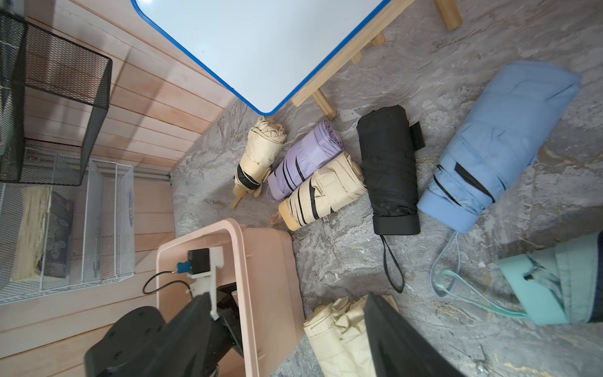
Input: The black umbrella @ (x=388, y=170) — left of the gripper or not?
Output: nope
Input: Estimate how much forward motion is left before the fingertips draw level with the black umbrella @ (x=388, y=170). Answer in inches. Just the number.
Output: 7.3
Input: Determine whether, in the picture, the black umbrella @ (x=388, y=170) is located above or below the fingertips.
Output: above
